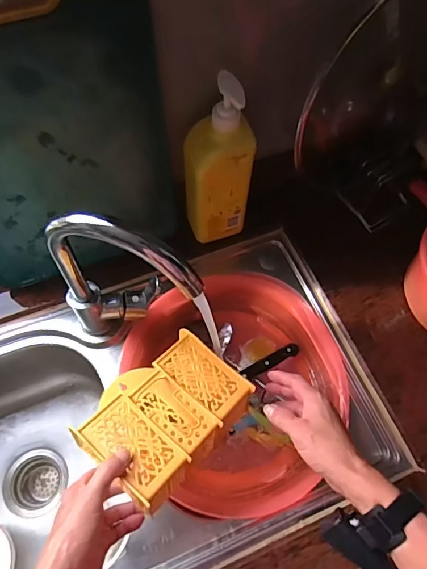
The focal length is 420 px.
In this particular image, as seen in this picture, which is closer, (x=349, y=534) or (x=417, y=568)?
(x=417, y=568)

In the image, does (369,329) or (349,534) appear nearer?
(349,534)

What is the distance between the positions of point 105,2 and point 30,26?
0.075m

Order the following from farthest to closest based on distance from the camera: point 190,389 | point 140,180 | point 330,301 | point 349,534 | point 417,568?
point 330,301 > point 140,180 > point 190,389 > point 349,534 > point 417,568

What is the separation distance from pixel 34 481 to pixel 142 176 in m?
0.604

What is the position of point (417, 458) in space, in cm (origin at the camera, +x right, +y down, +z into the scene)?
(28.0, 23.9, 57.0)

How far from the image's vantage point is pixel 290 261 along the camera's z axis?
2.335 ft

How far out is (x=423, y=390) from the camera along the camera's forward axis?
0.604 m

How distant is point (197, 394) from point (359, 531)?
22.2 cm

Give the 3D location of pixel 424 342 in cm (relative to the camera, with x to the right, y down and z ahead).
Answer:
(32.2, 8.8, 63.4)

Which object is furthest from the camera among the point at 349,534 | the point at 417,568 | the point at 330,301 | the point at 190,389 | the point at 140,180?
the point at 330,301

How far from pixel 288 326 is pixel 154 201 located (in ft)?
0.988

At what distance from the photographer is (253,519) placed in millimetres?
556

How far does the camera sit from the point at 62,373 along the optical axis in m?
0.799

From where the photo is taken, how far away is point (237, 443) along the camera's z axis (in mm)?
635

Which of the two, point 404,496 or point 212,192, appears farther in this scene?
point 212,192

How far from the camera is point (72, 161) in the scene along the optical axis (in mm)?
531

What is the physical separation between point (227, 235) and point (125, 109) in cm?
27.7

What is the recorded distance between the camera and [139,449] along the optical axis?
0.459 meters

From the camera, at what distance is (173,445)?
1.516ft

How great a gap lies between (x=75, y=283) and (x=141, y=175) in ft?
0.591

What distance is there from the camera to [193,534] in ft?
1.801

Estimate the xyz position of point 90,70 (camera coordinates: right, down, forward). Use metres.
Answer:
(-0.133, -0.232, 0.450)
